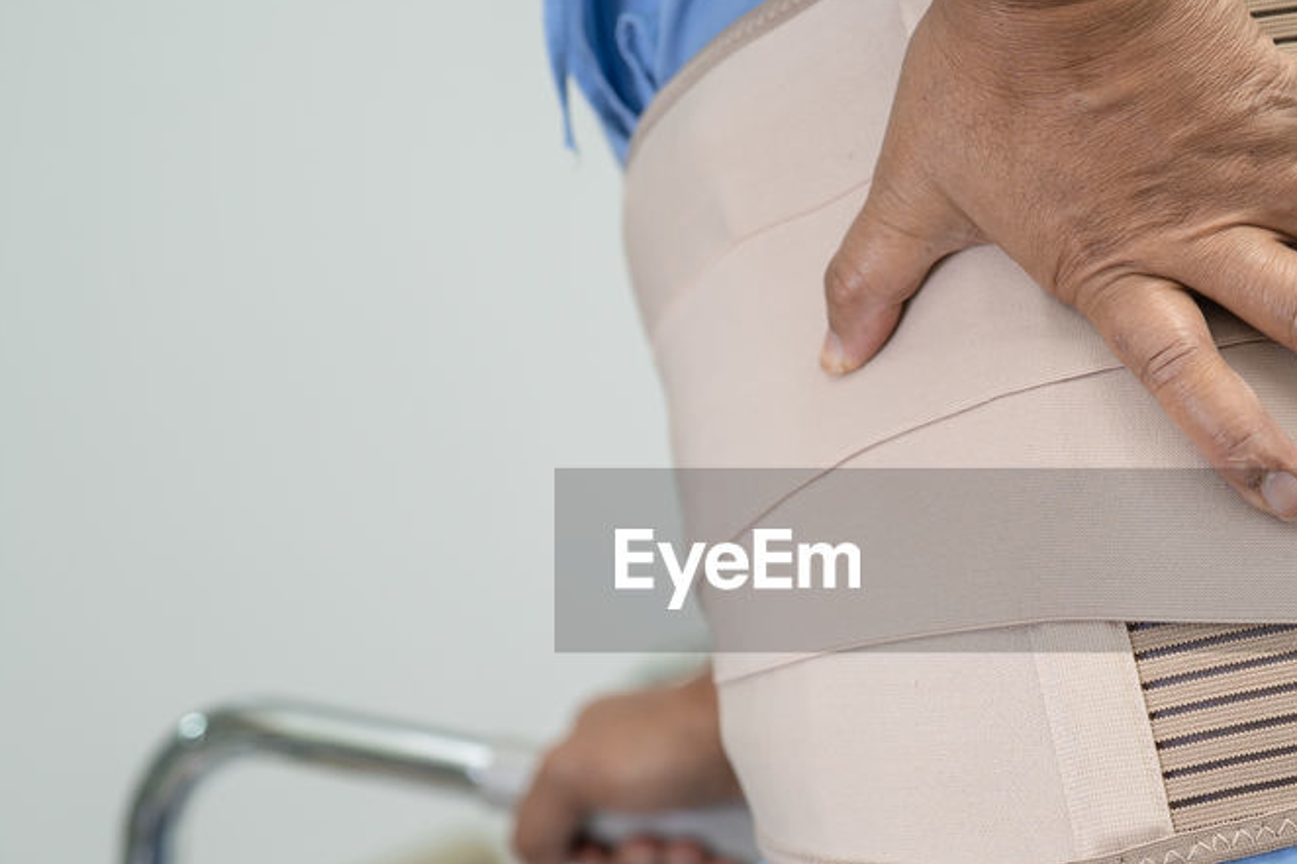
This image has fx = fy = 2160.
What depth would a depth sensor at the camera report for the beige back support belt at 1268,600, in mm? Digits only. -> 505
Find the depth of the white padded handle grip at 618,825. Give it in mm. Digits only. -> 872
